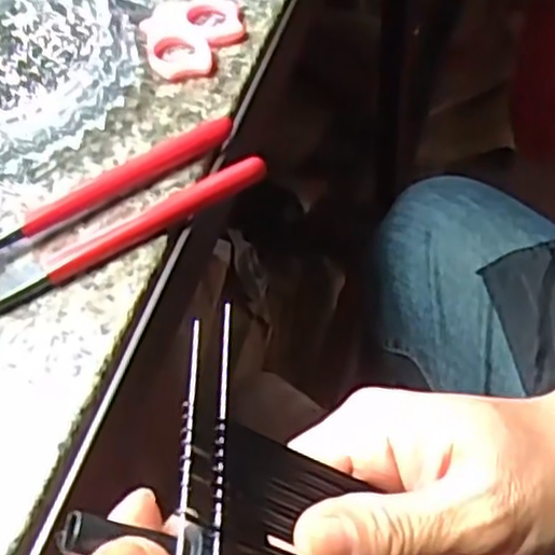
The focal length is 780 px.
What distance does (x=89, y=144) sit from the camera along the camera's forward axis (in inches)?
15.32

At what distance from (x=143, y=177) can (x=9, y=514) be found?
161mm

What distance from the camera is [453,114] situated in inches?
51.85

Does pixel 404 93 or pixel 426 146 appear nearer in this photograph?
pixel 404 93

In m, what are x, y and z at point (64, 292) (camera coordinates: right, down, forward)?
(-0.092, 0.007, 0.340)

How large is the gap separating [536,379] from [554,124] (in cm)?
94.9

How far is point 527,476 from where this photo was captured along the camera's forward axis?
219 millimetres

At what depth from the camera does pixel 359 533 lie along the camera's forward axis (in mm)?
205

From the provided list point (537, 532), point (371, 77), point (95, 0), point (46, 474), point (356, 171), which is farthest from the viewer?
point (356, 171)

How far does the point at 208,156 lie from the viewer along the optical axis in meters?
0.378

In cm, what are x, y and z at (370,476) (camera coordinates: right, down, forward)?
(2.8, 5.9, 23.0)

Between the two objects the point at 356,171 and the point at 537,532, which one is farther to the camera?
the point at 356,171

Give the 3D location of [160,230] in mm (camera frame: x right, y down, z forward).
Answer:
(-52, -21, 350)

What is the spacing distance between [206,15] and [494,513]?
0.317 metres

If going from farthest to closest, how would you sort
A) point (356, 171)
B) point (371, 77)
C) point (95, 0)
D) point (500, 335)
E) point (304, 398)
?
point (356, 171) > point (371, 77) > point (304, 398) > point (500, 335) > point (95, 0)

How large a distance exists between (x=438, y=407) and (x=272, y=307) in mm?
848

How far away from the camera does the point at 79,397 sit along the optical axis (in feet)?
1.027

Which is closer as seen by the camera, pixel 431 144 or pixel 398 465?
pixel 398 465

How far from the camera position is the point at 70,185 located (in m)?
0.375

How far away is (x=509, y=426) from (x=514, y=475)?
1.6 centimetres

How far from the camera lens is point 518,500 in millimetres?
214

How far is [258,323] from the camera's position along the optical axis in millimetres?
1071

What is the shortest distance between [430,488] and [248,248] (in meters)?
0.908
